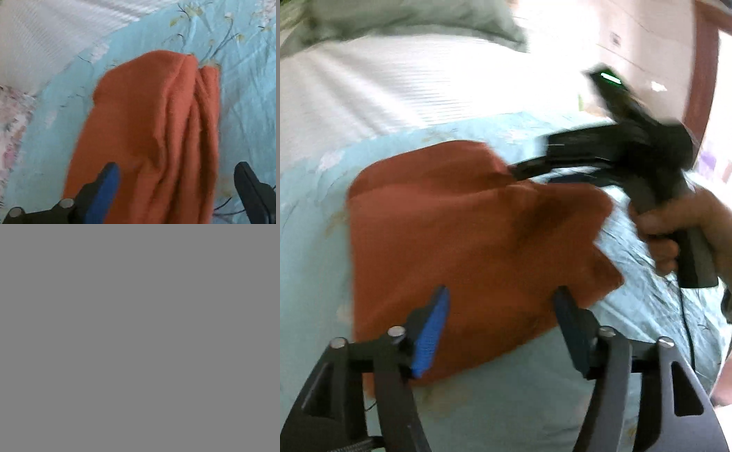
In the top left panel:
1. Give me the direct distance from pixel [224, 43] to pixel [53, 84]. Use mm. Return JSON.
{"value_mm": 577}
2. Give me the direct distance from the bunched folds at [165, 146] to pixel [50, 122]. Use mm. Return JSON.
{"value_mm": 457}
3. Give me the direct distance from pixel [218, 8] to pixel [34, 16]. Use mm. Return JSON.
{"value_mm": 463}
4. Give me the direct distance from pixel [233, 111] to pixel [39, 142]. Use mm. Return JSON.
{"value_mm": 545}
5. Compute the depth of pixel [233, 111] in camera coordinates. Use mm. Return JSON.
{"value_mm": 161}
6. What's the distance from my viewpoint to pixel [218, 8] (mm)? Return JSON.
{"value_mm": 242}
